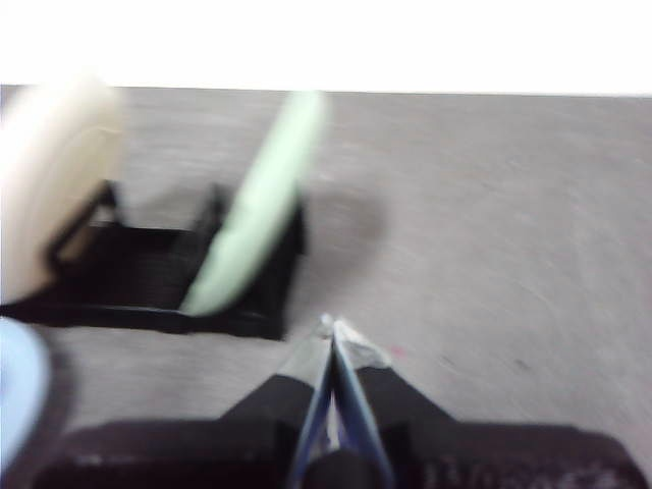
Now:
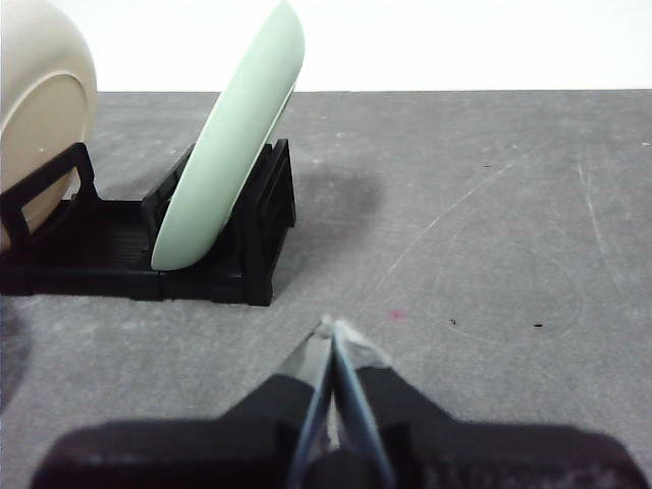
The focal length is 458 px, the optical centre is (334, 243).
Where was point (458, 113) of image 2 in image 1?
[462, 121]
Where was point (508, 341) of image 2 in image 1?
[493, 380]
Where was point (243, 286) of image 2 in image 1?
[260, 323]
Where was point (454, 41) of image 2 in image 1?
[460, 44]
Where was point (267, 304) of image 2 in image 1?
[280, 337]
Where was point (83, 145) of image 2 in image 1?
[108, 180]
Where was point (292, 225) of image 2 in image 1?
[303, 253]
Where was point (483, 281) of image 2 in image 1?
[474, 317]
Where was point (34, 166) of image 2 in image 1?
[67, 211]
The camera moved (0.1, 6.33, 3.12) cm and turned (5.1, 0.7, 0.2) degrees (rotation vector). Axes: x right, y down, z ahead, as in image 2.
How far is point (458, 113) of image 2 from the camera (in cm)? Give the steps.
Match in image 1: (462, 121)
Lens distortion: small
Corrected for the turn = (462, 121) rotated by (-5.1, -0.7, -0.2) degrees = (453, 164)
Disparity in y = 164 − 113 = 51 px
Pixels from centre = 164 − 243 = -79 px
Depth = (focal length × move down − pixels from centre × move ahead) / disparity = (458 × 6.33 − (-79) × 3.12) / 51 = (2899.14 − (-246.48)) / 51 = 3145.62 / 51 = 61.7 cm
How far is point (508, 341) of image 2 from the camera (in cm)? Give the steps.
Match in image 1: (493, 380)
Lens distortion: small
Corrected for the turn = (493, 380) rotated by (-5.1, -0.7, -0.2) degrees = (492, 424)
Disparity in y = 424 − 341 = 83 px
Pixels from centre = 424 − 243 = 181 px
Depth = (focal length × move down − pixels from centre × move ahead) / disparity = (458 × 6.33 − 181 × 3.12) / 83 = (2899.14 − 564.72) / 83 = 2334.42 / 83 = 28.1 cm
